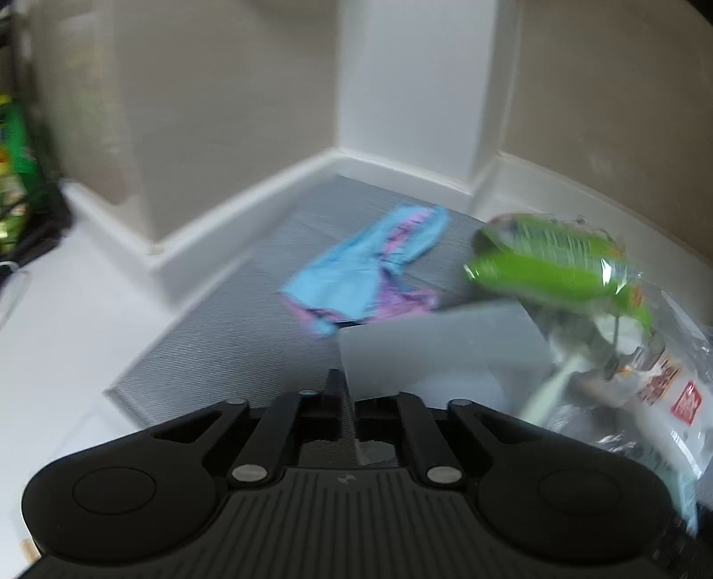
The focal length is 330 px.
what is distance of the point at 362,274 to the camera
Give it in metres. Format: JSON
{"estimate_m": 0.203}

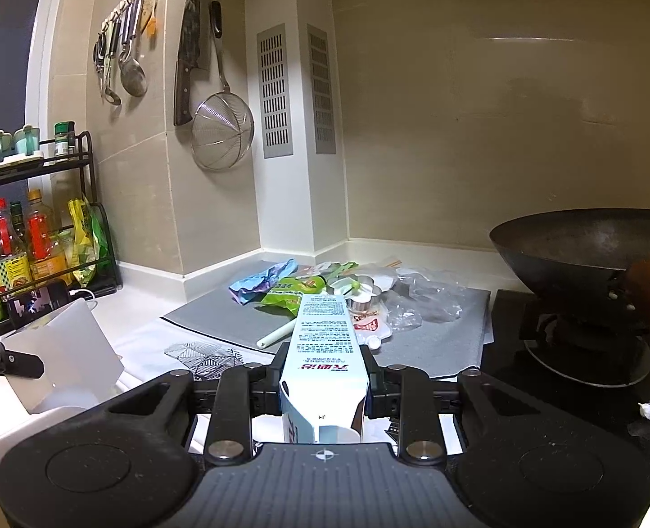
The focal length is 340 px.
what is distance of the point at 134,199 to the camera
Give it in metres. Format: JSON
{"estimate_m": 0.610}

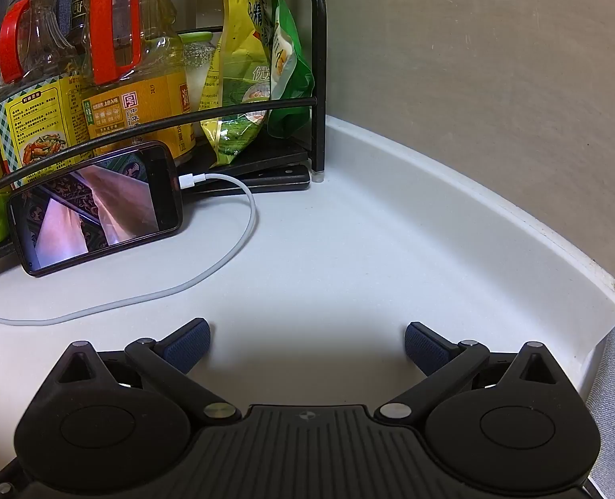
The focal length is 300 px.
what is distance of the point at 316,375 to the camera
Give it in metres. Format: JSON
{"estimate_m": 0.119}

